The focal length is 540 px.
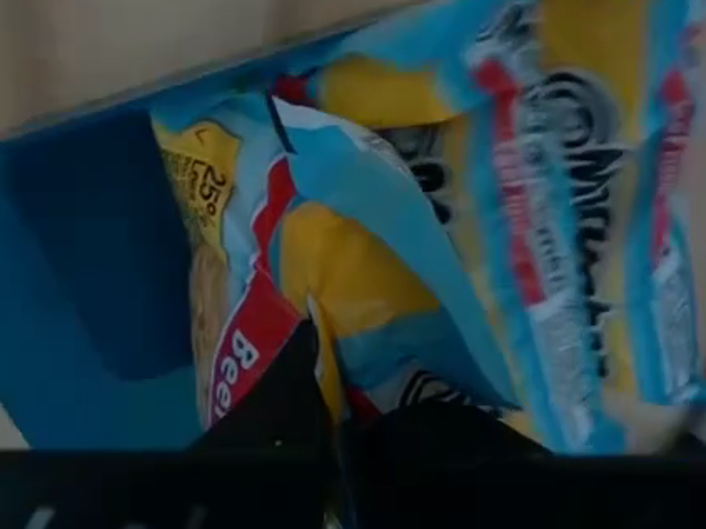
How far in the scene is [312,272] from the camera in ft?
0.29

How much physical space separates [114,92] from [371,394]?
14.3 centimetres

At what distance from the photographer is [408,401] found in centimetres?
7.3

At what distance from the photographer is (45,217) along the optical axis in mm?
173

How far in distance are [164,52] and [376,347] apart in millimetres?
137

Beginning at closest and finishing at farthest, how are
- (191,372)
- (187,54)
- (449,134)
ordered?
1. (449,134)
2. (187,54)
3. (191,372)

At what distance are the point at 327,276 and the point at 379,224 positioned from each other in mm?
12

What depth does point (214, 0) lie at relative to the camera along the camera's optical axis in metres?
0.17

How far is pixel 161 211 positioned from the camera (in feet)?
0.62

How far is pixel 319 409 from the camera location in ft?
0.23

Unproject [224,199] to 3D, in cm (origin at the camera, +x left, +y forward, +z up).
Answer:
(2.7, 10.9, 1.3)

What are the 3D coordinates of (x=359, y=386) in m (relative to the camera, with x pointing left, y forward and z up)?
(-0.001, 0.082, -0.018)

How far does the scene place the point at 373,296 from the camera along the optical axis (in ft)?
0.28

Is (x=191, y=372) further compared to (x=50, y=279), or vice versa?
(x=191, y=372)

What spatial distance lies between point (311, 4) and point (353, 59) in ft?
0.33

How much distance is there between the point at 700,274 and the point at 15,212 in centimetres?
37.6

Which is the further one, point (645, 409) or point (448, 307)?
point (645, 409)

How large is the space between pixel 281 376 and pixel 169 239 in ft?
0.43

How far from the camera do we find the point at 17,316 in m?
0.18

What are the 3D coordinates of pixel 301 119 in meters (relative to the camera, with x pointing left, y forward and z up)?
(0.009, 0.095, 0.026)

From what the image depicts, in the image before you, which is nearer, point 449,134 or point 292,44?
point 449,134

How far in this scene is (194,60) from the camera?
0.18 metres

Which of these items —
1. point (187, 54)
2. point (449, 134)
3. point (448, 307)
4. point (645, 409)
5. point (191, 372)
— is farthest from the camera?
point (645, 409)
